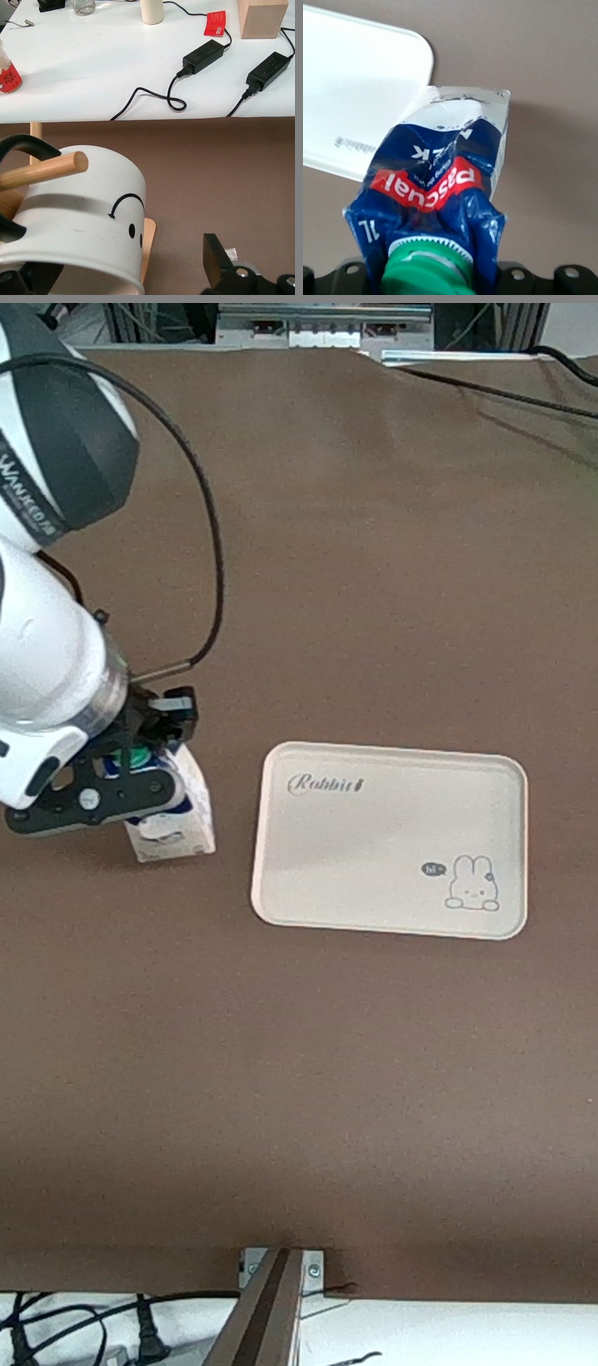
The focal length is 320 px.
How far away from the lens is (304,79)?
1.455 feet

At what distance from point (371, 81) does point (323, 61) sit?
72mm

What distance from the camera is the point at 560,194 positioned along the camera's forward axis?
0.439 metres

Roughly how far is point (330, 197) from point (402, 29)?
277 mm

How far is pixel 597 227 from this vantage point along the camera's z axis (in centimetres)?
44.6

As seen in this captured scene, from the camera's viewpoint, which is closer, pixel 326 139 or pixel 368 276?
pixel 368 276

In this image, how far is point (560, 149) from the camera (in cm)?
41.8

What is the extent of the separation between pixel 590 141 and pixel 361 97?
1.010 ft

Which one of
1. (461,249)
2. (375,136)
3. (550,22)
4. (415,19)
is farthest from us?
(375,136)

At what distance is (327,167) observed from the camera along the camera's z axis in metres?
0.484

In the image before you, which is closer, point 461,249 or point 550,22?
point 461,249

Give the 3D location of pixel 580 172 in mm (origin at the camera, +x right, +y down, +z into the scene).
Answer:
(171, 33, 424)

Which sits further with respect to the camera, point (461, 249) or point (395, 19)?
point (395, 19)

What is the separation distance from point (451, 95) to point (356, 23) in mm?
250

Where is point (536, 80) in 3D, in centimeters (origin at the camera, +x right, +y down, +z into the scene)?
(10.7, -8.3, 39.5)

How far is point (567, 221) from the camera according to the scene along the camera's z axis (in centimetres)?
45.0

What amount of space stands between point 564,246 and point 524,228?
0.061 m

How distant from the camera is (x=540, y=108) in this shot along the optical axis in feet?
1.329

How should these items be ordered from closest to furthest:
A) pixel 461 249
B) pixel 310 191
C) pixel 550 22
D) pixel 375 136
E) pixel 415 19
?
pixel 461 249, pixel 550 22, pixel 415 19, pixel 375 136, pixel 310 191

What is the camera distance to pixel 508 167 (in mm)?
439

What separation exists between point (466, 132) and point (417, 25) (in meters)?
0.281

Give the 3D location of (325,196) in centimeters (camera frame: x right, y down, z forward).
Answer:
(-19.3, 7.6, 50.2)

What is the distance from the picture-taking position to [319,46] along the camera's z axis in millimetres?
425
